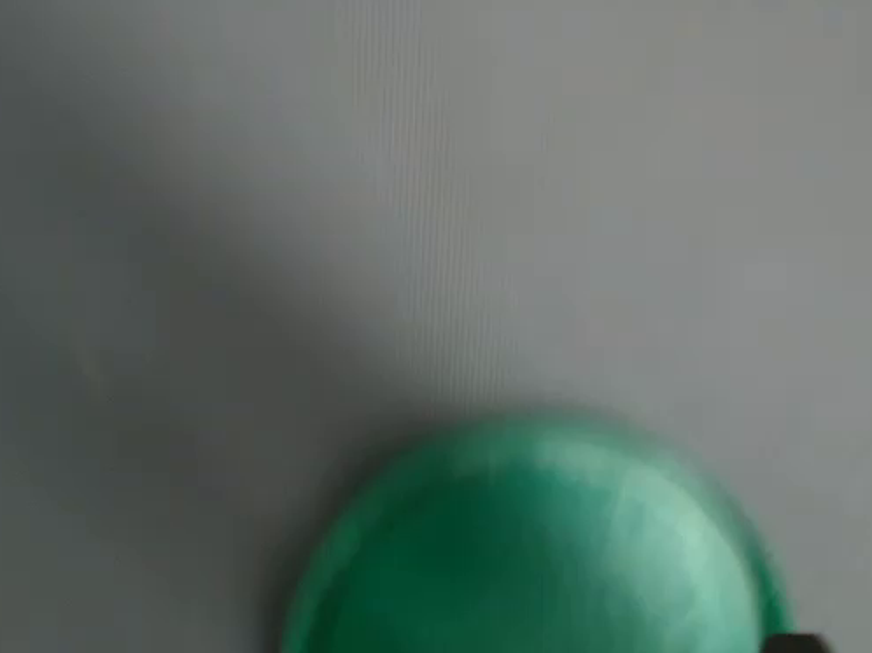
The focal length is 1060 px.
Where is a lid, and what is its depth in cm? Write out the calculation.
Pixel: (534, 557)
Endpoints: (303, 575), (774, 575)
Size in the image = 774 − 303 = 471 px
Actual size ≈ 8.7 cm
Depth = focal length × actual size / size in the image = 1060 × 8.7 / 471 = 19.6 cm
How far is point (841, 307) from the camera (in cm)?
19.5
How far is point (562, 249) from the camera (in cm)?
18.9
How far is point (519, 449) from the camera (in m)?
0.192
